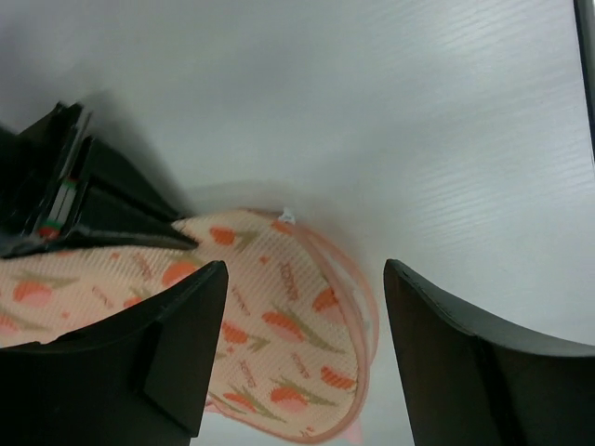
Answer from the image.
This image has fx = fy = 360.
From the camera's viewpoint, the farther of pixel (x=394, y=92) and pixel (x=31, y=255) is pixel (x=31, y=255).
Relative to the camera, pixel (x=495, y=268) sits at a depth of 22 centimeters.
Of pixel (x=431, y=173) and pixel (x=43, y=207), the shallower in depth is pixel (x=43, y=207).
